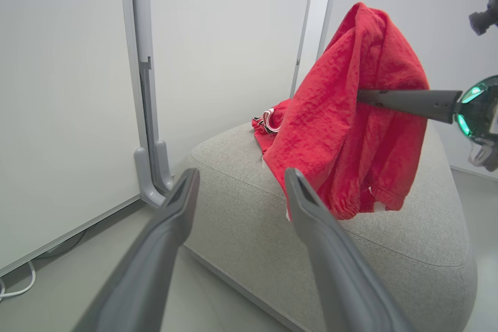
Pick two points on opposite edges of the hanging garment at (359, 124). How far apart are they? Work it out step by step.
Actual span ≈ 13.2 cm
Edge pixels: (305, 77), (415, 172)
Span in pixels = sqrt((415 - 305)^2 + (172 - 77)^2) = 145 px
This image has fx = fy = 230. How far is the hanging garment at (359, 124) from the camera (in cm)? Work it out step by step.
Depth = focal length * actual span / span in pixels = 230 * 13.2 / 145 = 20.9 cm
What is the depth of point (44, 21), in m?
0.418
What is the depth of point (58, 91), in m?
0.478
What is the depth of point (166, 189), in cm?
81.7
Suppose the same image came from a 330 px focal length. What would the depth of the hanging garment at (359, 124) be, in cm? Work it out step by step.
Depth = focal length * actual span / span in pixels = 330 * 13.2 / 145 = 30.0 cm
